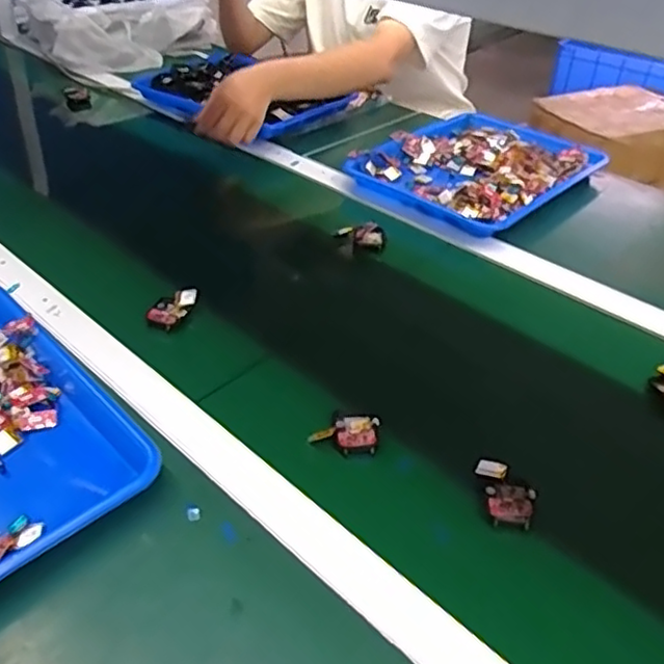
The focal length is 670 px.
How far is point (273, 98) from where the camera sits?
913 mm

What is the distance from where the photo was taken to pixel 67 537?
45.2 cm

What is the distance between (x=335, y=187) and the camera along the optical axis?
92.6 cm

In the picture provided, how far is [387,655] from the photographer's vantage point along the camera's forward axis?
1.411ft

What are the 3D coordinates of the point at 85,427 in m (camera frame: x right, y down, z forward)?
(-0.201, 0.078, 0.538)

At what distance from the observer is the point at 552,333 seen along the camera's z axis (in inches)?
34.91

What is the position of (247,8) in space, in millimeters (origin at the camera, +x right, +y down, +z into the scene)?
(-153, -587, 1195)

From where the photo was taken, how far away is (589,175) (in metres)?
0.93

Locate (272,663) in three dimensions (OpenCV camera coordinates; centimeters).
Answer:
(-3.8, 20.8, 43.0)

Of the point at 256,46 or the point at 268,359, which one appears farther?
the point at 256,46

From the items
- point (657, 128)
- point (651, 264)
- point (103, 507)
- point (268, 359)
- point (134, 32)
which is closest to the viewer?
point (103, 507)

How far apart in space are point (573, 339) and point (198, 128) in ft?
1.84

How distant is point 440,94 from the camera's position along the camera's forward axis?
1.16 meters

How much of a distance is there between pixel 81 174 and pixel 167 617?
1.20 metres

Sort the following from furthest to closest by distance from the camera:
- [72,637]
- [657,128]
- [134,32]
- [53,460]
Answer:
[657,128], [134,32], [53,460], [72,637]

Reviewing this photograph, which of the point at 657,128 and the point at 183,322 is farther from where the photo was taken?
the point at 657,128

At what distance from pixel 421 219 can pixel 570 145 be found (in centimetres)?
29.6

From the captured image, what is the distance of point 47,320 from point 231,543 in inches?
12.59

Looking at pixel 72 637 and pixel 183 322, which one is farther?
pixel 183 322

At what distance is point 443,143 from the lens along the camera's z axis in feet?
3.16

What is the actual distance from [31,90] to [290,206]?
0.69 metres

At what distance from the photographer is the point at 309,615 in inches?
17.50

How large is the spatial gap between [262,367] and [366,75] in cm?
57.8
